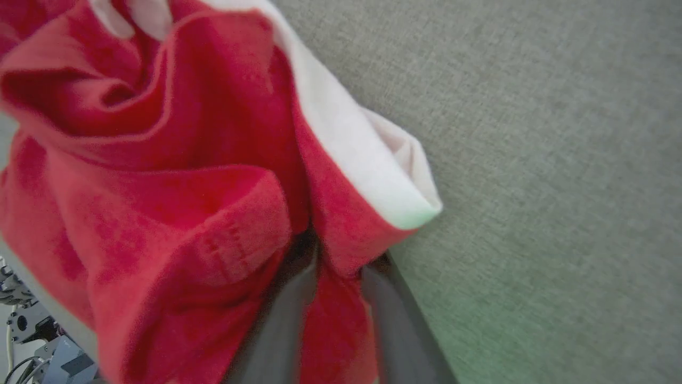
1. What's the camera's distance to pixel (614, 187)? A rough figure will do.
3 inches
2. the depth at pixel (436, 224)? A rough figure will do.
4 inches
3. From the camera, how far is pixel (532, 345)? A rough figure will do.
3 inches
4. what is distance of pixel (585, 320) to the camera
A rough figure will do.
3 inches
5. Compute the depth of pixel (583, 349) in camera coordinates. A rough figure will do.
3 inches
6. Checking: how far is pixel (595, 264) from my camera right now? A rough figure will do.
3 inches
